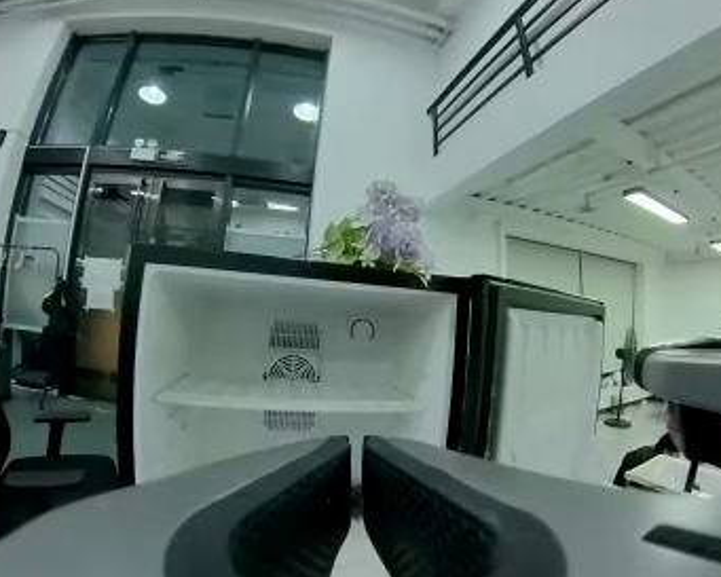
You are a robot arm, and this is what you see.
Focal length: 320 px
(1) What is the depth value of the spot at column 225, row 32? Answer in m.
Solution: 3.079 m
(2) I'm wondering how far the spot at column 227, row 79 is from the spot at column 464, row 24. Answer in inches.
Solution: 112.1 in
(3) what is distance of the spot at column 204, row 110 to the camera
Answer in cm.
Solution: 311.0 cm
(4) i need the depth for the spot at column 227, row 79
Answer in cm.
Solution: 319.8 cm
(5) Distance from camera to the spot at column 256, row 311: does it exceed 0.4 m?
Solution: Yes
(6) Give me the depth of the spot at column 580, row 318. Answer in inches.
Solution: 20.0 in
